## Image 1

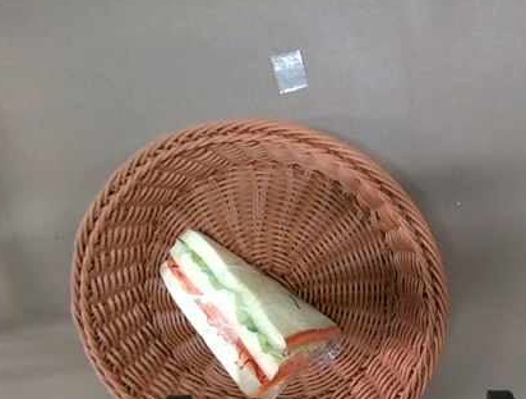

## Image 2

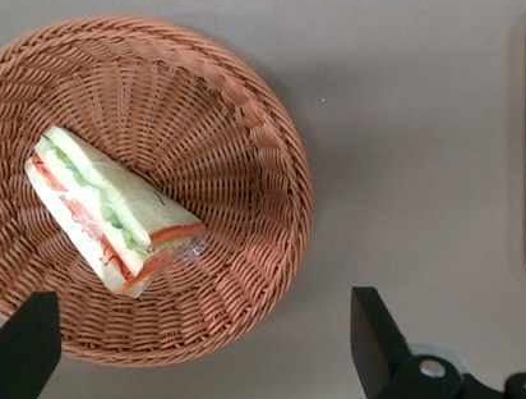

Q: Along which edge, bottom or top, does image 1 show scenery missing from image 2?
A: top
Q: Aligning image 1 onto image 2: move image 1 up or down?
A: up
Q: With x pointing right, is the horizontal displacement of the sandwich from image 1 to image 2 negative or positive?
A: negative
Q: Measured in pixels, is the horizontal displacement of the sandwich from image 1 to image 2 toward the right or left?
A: left
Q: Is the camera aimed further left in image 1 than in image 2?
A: yes
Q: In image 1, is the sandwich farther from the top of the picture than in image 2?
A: yes
